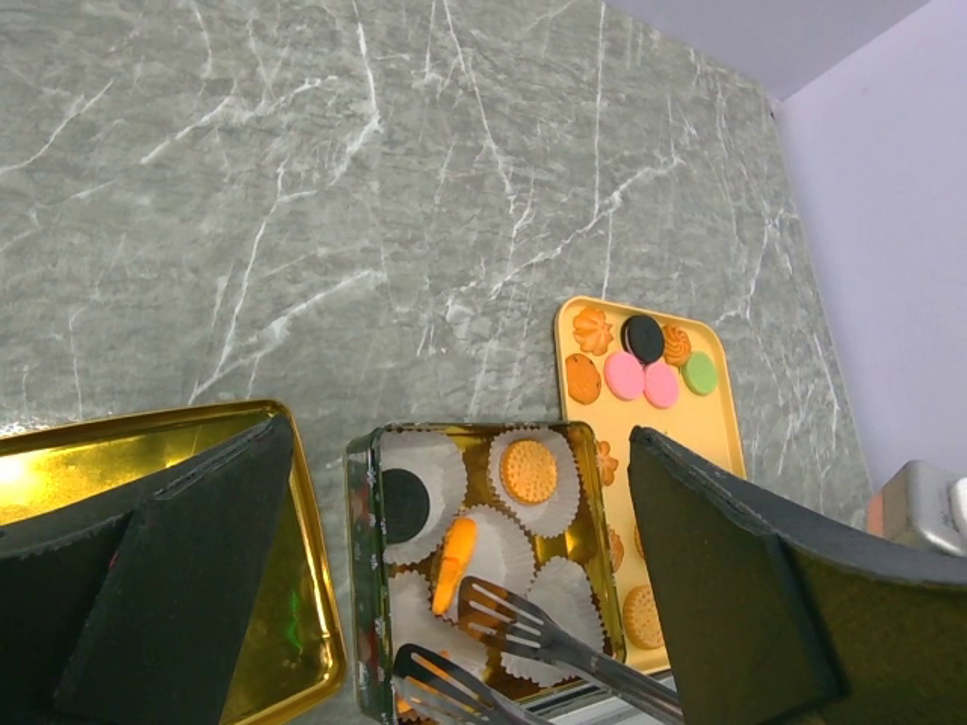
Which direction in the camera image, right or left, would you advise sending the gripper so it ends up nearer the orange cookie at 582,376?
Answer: right
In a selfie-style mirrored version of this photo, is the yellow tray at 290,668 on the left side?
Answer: no
